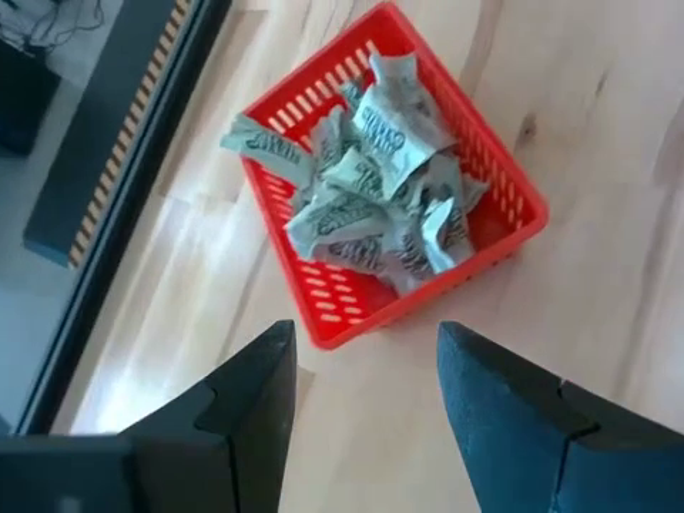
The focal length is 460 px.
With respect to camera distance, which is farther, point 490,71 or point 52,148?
point 52,148

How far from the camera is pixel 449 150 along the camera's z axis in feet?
0.798

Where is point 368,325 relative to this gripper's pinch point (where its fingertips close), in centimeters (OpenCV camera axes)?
(0.5, 0.9, 8.7)

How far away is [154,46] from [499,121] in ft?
6.846

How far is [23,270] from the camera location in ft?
6.544

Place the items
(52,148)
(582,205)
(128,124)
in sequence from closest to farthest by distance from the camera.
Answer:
(582,205), (128,124), (52,148)

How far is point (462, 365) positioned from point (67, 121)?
2.517 m

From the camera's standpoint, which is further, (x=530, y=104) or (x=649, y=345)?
(x=530, y=104)

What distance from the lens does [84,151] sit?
197.7 centimetres

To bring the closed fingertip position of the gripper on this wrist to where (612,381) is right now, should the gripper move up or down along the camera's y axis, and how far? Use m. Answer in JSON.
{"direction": "down", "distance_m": 0.034}

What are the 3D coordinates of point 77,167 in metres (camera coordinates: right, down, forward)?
(-1.154, -0.389, 1.966)

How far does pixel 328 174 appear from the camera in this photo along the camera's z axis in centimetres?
23.0

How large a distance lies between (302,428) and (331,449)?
0.069ft

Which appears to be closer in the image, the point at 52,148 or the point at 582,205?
the point at 582,205

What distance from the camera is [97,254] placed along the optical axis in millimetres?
359

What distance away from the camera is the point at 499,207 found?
23.2cm

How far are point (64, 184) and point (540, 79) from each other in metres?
2.190

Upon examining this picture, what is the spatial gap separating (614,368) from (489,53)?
0.183 metres

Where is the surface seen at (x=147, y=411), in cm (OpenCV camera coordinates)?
(-13.6, 10.8, 31.4)

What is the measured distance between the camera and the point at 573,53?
9.78 inches

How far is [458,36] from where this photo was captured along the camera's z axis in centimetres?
28.4

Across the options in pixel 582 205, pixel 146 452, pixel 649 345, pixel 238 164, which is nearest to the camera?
pixel 146 452

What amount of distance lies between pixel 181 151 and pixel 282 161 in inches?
6.01

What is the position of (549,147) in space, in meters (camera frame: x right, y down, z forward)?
(0.106, -0.056, 0.240)

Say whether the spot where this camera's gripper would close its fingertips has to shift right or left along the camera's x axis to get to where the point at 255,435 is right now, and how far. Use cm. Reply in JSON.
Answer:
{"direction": "left", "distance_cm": 1.9}

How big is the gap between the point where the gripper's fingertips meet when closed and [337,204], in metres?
0.125

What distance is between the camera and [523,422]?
7.0cm
